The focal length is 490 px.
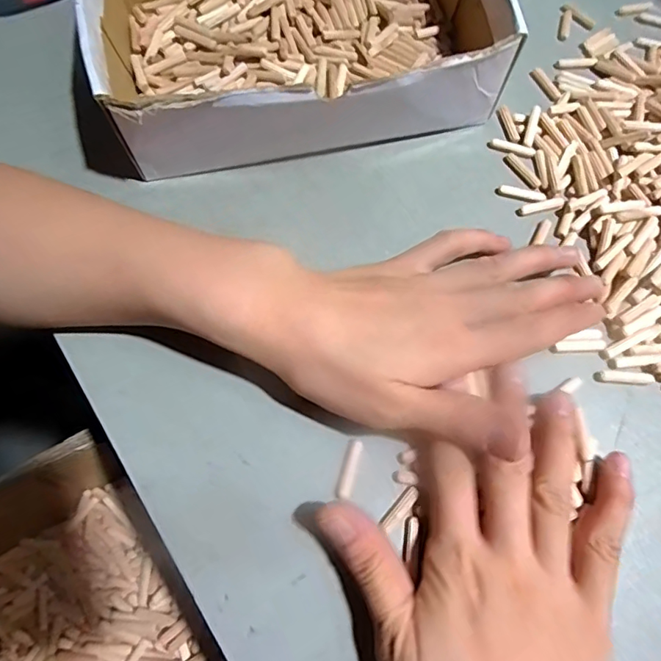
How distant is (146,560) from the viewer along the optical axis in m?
0.348

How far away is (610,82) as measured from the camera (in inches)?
12.65

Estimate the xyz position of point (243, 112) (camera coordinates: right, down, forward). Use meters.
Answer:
(-0.046, -0.117, 0.253)

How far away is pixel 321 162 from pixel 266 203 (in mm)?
47

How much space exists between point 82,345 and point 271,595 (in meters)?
0.162

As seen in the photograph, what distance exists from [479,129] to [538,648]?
28.8cm

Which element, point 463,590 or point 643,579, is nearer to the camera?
point 463,590

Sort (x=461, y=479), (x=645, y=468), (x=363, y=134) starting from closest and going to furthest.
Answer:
1. (x=461, y=479)
2. (x=645, y=468)
3. (x=363, y=134)

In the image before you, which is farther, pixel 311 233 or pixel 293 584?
pixel 311 233

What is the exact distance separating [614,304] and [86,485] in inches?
15.03

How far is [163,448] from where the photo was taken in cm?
25.6

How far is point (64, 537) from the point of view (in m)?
0.371

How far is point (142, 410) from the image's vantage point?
0.264 metres

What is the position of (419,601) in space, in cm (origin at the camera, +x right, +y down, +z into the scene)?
(3.8, 11.2, 20.8)

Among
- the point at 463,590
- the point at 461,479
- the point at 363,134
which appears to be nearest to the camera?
the point at 463,590

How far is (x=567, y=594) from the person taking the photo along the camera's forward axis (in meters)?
0.207

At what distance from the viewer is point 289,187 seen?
306mm

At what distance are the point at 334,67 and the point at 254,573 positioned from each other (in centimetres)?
30.0

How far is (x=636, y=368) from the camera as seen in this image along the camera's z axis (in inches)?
10.41

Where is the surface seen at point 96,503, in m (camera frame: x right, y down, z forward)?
(-0.176, 0.129, 0.380)

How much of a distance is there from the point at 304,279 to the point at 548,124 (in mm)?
207

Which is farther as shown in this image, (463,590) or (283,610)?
(283,610)

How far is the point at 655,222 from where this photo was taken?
281 millimetres
